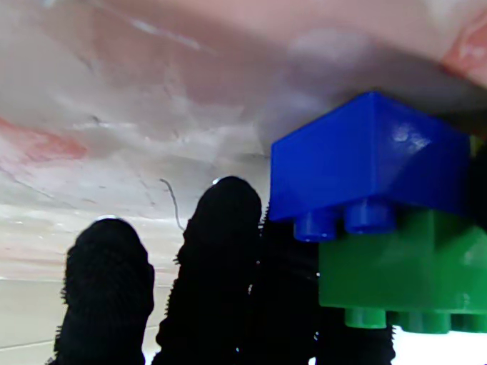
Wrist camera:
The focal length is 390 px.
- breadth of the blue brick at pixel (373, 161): 0.025 metres
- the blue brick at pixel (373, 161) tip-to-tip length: 0.041 metres
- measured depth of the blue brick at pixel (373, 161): 0.068 metres
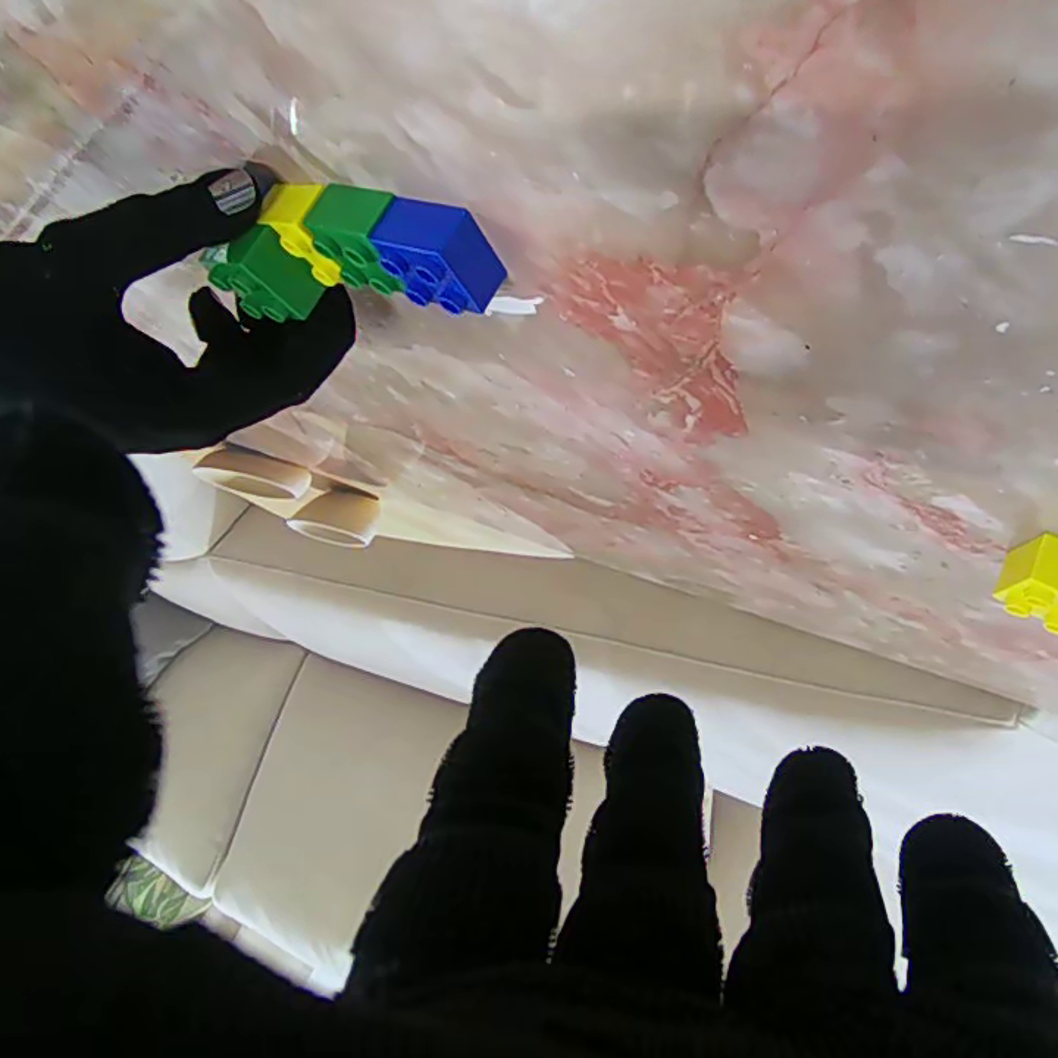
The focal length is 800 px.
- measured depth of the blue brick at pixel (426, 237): 0.256 metres
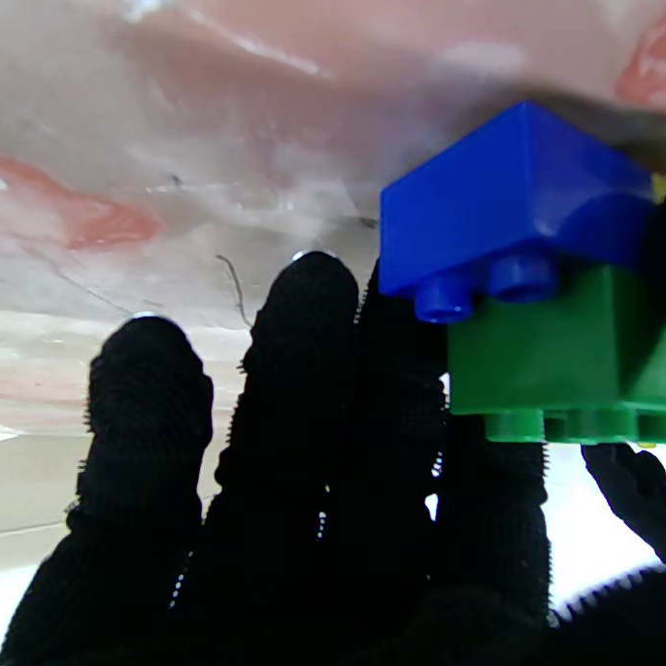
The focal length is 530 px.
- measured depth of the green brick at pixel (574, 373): 0.079 metres
